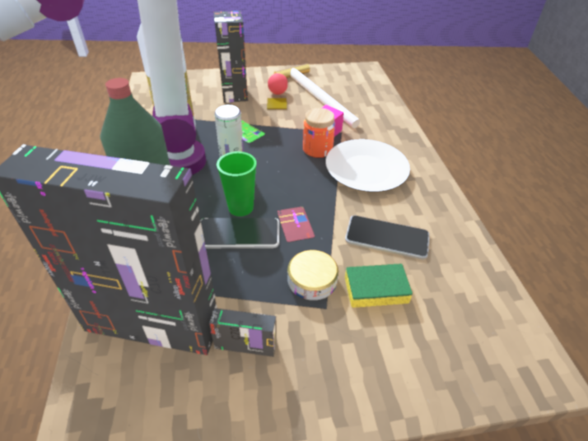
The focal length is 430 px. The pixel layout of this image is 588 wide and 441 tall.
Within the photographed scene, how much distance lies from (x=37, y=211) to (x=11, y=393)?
53.98 inches

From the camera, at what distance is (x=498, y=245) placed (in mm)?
2012

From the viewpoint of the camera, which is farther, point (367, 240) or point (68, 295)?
point (367, 240)

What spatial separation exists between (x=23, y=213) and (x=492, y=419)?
0.641 meters

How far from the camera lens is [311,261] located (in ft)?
2.380

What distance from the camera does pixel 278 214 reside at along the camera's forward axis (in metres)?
0.853

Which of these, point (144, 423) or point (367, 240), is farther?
point (367, 240)

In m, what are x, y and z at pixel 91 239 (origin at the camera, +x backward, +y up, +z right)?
(-0.492, -0.022, -0.229)

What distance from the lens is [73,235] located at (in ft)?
1.620

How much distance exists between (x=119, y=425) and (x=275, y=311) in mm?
265

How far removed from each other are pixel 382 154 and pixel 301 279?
426 mm

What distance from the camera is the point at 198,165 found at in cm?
92.8

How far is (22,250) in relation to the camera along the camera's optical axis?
6.389ft

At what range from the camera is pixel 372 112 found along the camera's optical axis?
1.135m

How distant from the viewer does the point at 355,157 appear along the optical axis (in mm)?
985

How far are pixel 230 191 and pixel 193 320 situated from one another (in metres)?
0.290

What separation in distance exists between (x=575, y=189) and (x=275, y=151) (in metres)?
2.052

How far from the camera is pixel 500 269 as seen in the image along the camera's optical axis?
764 millimetres

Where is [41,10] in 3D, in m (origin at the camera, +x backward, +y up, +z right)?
(-0.734, 0.360, -0.431)

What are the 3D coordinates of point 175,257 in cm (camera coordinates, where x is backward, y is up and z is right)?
(-48.4, -4.2, -13.3)
